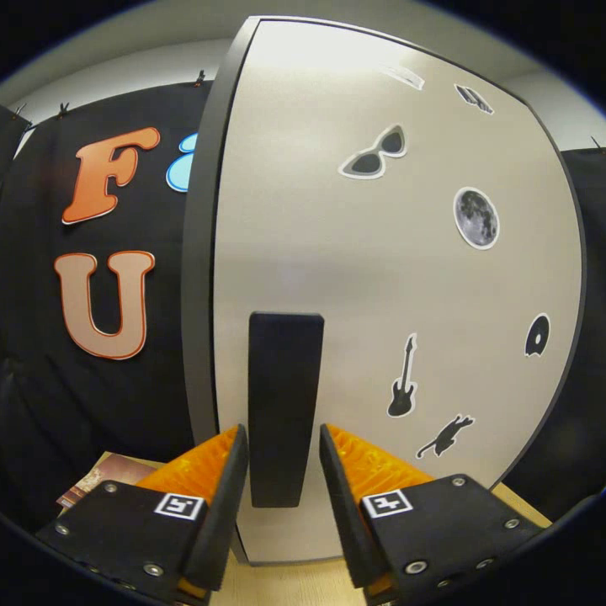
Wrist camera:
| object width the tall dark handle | 2.9 cm |
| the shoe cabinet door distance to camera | 13.3 cm |
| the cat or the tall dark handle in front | the tall dark handle |
